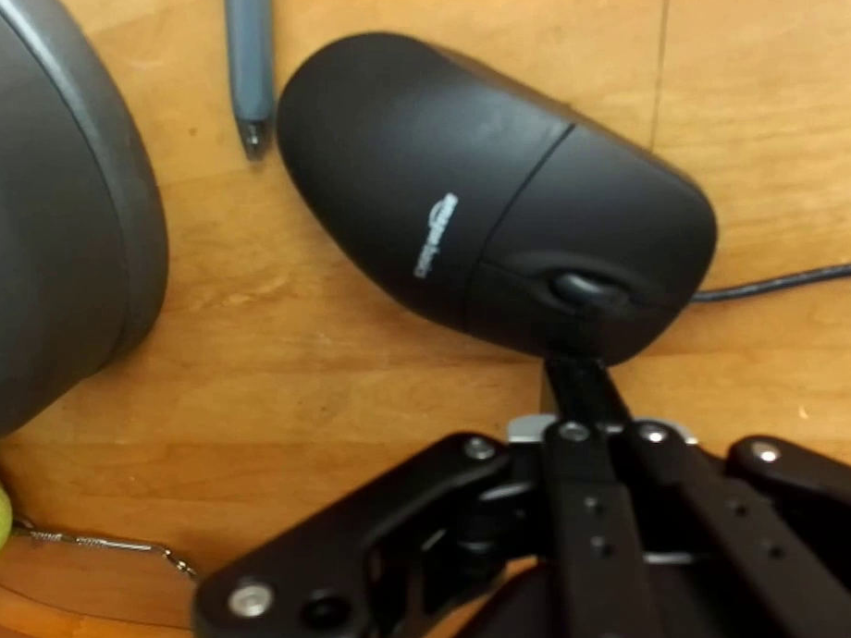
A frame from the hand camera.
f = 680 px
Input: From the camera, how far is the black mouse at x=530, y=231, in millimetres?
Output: 140
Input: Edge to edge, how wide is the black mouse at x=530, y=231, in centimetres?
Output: 5.7
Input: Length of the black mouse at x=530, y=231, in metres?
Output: 0.101
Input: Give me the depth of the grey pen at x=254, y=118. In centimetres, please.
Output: 17.0
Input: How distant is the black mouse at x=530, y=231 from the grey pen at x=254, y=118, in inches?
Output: 3.1
